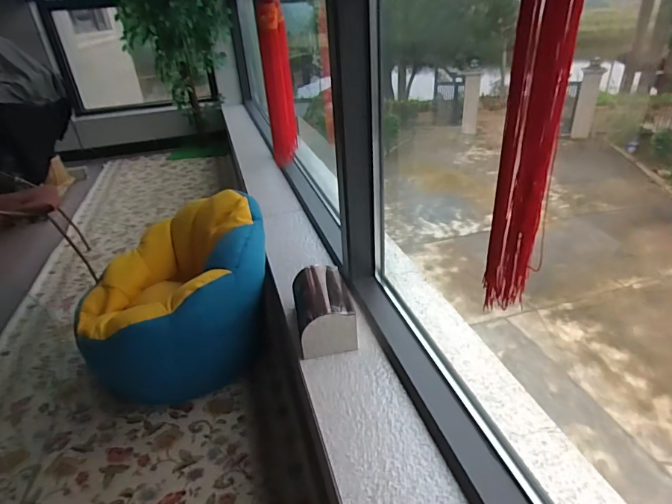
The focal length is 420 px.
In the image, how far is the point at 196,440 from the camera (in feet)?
3.87

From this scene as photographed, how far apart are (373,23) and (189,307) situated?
0.85 metres

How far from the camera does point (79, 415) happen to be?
4.170 feet

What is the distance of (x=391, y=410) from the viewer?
2.710ft

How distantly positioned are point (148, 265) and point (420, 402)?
1140 mm

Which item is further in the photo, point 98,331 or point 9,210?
point 9,210

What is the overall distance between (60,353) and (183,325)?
28.95 inches

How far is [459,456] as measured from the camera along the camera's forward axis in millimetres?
701

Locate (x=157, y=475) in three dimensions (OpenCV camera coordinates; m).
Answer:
(-0.467, 0.583, 1.108)

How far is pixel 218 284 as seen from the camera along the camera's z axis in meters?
1.18

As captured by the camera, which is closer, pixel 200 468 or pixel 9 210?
pixel 200 468

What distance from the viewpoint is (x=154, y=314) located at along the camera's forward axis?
44.93 inches

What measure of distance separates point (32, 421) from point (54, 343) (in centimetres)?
42.0

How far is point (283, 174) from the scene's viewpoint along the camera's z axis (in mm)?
1968

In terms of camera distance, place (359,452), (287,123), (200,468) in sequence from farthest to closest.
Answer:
(287,123), (200,468), (359,452)

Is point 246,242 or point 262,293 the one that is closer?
point 246,242

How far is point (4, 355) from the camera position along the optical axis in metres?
1.65

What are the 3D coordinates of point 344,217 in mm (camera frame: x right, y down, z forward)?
(23, -88, 1080)

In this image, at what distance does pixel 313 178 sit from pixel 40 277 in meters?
1.39

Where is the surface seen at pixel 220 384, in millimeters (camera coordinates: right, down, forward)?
(-371, 426, 1358)

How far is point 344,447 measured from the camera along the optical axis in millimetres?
765

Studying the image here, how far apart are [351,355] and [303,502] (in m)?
0.38

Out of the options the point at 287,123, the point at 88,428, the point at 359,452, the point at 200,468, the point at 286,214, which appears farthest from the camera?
the point at 286,214
